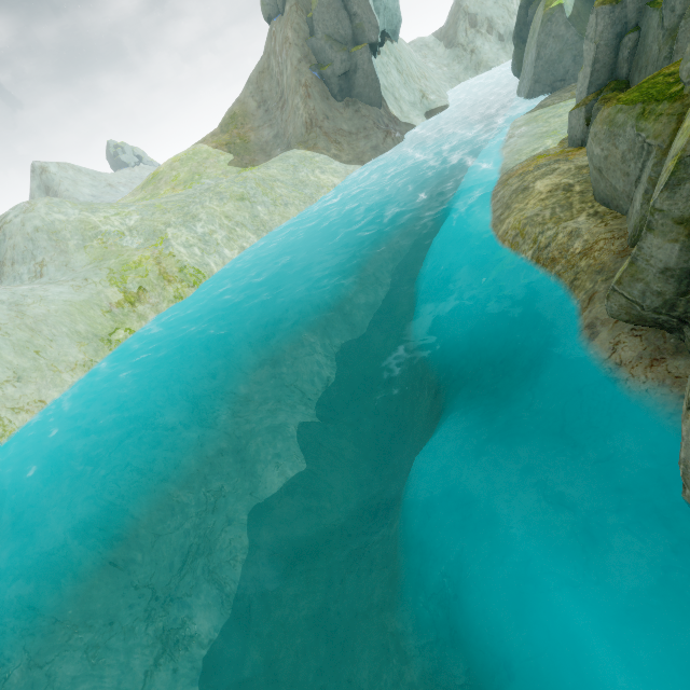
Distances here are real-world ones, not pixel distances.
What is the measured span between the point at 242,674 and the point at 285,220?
25.7 meters

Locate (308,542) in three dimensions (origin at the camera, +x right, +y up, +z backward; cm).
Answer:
(-150, -821, -1432)

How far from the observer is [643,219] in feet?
25.9

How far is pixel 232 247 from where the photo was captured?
2455 centimetres

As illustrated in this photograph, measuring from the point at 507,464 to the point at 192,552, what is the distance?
43.6ft

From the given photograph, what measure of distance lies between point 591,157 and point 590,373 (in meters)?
6.31

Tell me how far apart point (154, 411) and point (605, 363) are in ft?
59.3

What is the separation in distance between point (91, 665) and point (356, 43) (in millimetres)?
45430

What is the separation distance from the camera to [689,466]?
15.8 feet

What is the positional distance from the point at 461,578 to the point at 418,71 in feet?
168

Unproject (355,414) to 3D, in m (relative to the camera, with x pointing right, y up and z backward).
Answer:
(0.60, -4.07, -20.19)

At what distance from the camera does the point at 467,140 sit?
120 ft

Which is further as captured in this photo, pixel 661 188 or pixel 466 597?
pixel 466 597

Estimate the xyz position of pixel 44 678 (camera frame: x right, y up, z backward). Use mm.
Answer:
(-10226, -11364, -11750)

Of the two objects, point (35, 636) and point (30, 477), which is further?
point (30, 477)

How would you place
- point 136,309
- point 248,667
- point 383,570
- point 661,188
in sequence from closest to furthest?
point 661,188 < point 383,570 < point 248,667 < point 136,309

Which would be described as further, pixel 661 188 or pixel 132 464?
pixel 132 464

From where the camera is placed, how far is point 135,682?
12.1 m

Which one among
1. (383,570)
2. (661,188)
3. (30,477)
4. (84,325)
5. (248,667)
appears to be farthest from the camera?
(84,325)

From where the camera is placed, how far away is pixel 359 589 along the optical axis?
1140 cm

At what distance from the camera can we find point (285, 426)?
683 inches

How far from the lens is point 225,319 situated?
21422mm

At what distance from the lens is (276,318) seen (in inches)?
859
